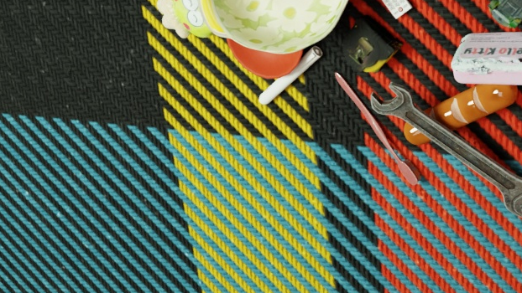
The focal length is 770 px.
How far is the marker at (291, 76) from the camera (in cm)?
106.6
